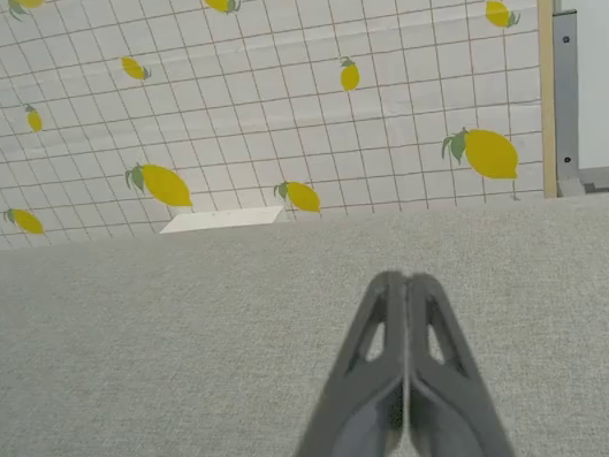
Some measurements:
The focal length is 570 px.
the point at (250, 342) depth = 13 inches
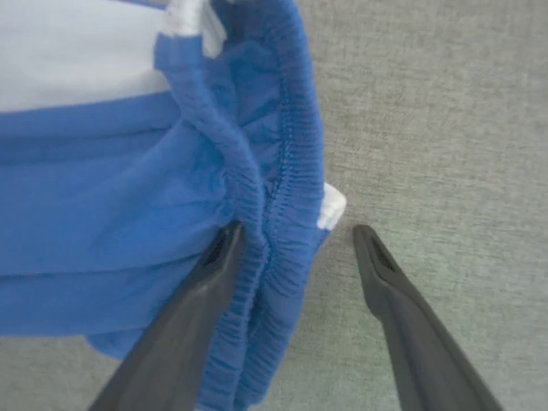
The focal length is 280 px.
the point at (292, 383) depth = 4 inches
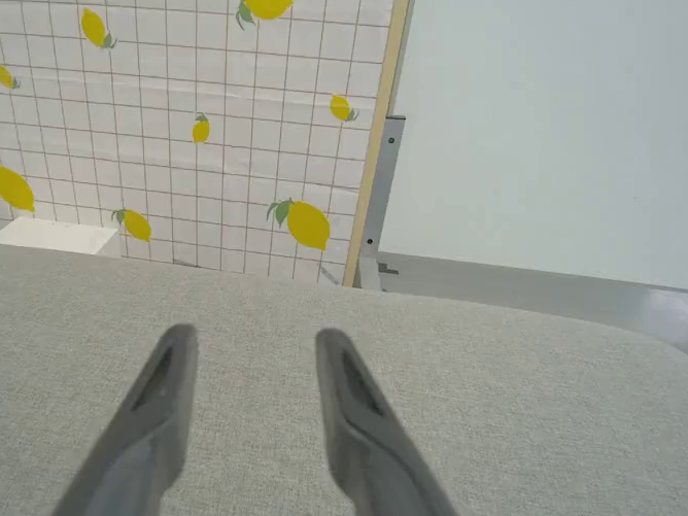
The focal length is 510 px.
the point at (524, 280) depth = 47 inches
